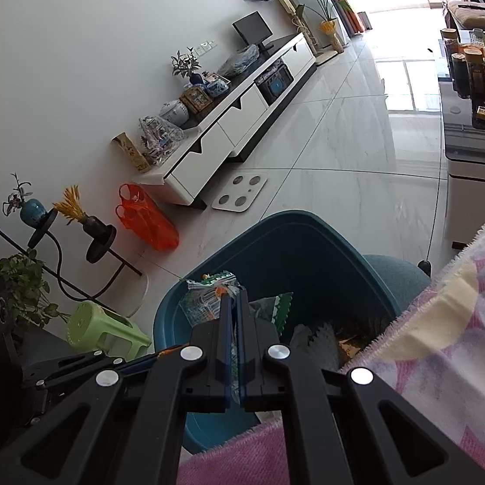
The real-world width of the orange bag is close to 191 mm.
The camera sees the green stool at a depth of 972 mm.
